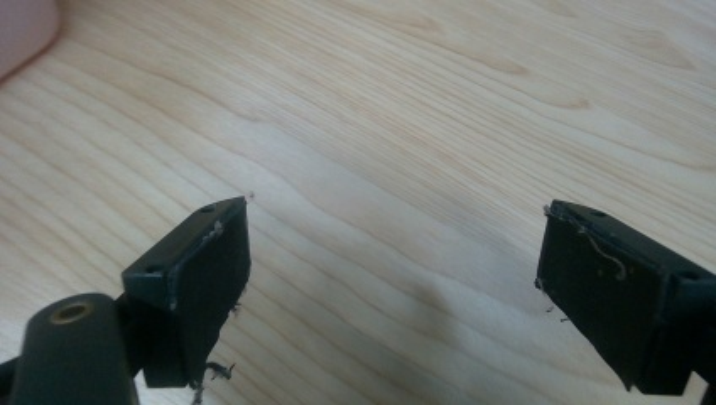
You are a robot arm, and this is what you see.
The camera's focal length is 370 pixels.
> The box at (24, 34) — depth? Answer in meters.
0.138 meters
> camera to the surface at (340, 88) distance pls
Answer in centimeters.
15.6 centimeters
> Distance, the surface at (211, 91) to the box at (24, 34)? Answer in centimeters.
7.1 centimeters
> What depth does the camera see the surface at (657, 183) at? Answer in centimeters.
16.2 centimeters
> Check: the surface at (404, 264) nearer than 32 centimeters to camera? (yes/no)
yes
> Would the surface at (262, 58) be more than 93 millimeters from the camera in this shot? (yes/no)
yes
